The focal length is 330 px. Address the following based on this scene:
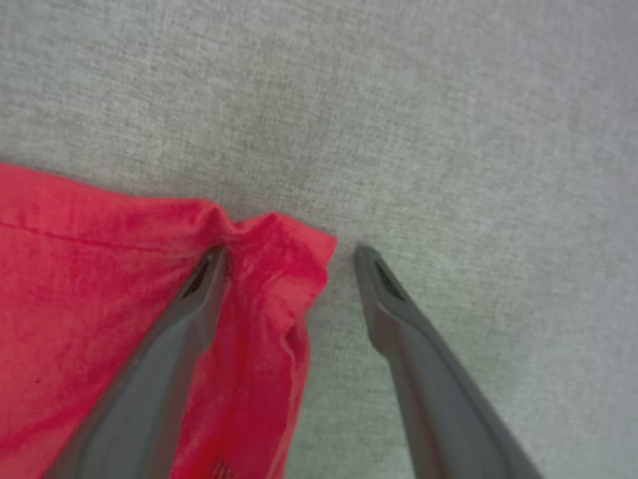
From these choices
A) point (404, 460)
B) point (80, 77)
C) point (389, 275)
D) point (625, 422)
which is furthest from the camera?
point (625, 422)

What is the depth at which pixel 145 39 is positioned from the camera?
2.50 inches

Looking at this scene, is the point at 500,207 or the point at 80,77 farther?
the point at 500,207

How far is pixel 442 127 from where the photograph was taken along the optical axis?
0.302 ft

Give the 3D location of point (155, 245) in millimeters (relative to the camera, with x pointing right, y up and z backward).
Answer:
(-37, -1, -69)

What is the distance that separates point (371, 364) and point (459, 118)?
74mm

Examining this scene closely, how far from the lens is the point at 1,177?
0.06 m

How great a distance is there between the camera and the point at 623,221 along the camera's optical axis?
128 millimetres

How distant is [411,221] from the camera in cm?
9.3

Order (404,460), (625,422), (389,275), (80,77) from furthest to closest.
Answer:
(625,422), (404,460), (389,275), (80,77)

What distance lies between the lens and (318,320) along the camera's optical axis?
89 mm

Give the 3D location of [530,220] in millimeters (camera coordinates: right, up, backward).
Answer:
(67, 6, -109)

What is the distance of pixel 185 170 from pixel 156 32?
2.9cm

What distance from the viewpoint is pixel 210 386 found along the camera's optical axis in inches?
3.15

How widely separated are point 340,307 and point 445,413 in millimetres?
35

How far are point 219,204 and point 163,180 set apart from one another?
0.044 ft

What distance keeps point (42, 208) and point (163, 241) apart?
0.03 m

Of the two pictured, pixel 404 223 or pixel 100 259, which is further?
pixel 404 223

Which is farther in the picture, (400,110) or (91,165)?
(400,110)

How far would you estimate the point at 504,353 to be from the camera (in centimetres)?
11.6

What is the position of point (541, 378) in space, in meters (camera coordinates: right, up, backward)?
(0.082, -0.051, -0.126)

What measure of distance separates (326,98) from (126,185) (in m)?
0.05

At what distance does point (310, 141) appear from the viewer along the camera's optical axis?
0.08 m
